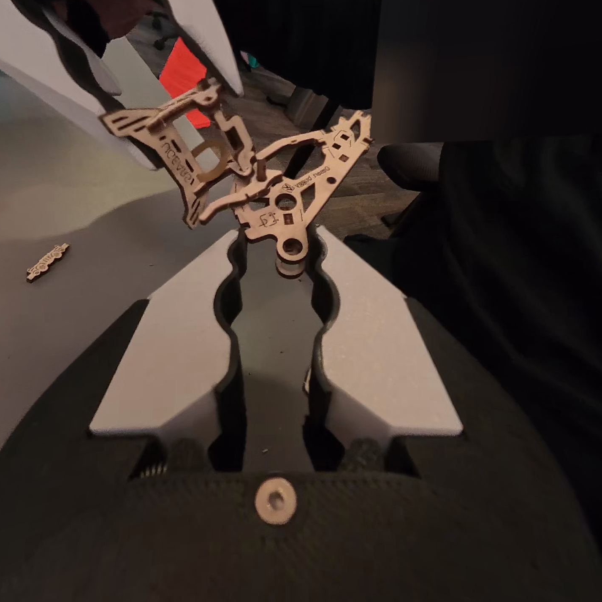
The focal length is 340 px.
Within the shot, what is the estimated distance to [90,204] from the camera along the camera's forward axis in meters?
0.23

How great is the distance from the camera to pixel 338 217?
6.019 feet

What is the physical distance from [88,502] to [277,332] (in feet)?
0.67

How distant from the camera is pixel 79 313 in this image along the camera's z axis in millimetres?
188

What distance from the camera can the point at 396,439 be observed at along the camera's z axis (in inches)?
2.61

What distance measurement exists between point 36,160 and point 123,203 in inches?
2.62

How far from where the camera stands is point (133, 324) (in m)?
0.08

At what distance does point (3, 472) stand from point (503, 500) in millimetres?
80

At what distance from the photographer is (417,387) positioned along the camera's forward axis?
7.4 cm

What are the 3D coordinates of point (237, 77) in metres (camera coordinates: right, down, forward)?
(-0.022, -0.078, 0.109)

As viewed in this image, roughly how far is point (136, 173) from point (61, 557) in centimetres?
29.2

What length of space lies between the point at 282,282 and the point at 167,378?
8.73 inches

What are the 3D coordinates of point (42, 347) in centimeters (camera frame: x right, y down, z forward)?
(-13.3, 2.3, 16.9)

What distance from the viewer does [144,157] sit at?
116mm

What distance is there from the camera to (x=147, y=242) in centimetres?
24.0

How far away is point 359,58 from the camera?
298 millimetres

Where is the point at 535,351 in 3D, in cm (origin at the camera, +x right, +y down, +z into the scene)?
(15.7, 3.2, 24.6)

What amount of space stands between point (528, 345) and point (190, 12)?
10.67 inches
